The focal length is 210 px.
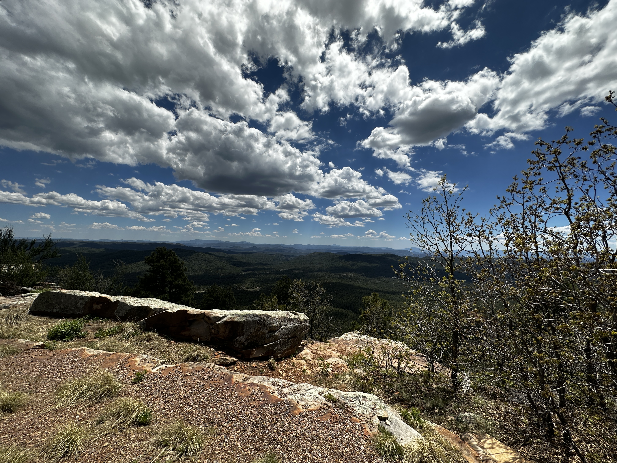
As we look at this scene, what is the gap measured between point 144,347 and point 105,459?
20.2 feet

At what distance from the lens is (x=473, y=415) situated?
22.7 feet

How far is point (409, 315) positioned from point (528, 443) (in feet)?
13.3

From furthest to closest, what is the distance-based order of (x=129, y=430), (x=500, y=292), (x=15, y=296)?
(x=15, y=296) > (x=500, y=292) > (x=129, y=430)

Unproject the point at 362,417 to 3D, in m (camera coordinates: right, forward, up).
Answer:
(1.55, 6.02, -5.37)

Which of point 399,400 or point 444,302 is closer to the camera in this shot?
point 444,302

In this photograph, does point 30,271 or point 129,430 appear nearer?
point 129,430

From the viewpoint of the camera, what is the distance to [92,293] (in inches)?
489

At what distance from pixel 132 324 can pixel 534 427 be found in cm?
1660

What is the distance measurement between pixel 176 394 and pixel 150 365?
6.66 ft

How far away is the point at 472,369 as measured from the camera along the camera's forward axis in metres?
7.07

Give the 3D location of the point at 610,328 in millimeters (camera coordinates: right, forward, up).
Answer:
(6166, 4266, -1973)

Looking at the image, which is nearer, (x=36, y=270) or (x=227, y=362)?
(x=227, y=362)

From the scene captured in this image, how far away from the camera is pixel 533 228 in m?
5.89

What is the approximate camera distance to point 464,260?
7.27 meters

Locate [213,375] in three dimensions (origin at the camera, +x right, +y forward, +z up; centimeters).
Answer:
(-336, 735, -509)

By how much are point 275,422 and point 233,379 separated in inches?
98.5

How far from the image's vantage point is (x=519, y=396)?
22.4 ft

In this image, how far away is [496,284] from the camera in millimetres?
6164

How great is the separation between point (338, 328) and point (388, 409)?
51069mm

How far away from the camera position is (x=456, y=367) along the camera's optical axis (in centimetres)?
738

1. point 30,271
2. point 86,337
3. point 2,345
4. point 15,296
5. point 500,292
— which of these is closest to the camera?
point 500,292

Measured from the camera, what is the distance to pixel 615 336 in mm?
4629
